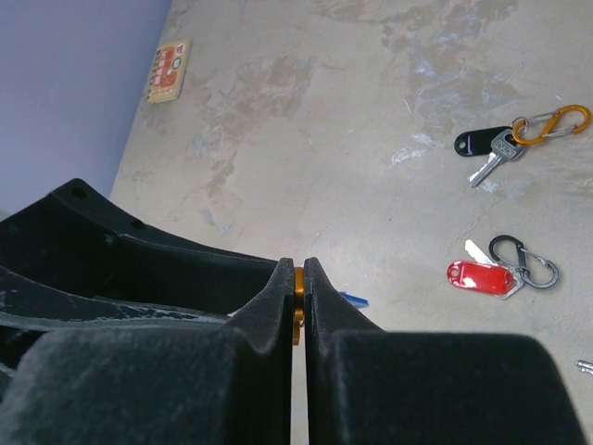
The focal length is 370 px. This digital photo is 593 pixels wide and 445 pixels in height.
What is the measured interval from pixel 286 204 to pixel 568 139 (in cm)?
26.7

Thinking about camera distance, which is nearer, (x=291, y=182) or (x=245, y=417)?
(x=245, y=417)

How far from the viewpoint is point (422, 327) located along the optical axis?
0.308 meters

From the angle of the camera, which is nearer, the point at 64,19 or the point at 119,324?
the point at 119,324

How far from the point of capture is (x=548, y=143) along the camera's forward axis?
0.917 feet

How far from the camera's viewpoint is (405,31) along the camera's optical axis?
0.373 m

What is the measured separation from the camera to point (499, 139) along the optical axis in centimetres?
29.6

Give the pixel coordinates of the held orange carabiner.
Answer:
(296, 320)

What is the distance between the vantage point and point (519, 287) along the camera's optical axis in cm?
27.2

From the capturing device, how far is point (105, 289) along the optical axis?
181 millimetres

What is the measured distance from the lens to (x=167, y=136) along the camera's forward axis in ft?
1.943

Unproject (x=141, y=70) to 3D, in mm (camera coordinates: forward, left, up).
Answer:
(698, 313, 303)

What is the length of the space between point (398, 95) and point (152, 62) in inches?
19.93

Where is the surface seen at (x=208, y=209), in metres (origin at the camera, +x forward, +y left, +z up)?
(0.496, 0.128, 0.024)

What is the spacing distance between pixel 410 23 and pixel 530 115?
0.161 metres

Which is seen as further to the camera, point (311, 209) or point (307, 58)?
point (307, 58)

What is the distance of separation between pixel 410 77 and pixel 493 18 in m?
0.083

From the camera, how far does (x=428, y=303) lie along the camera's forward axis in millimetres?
309
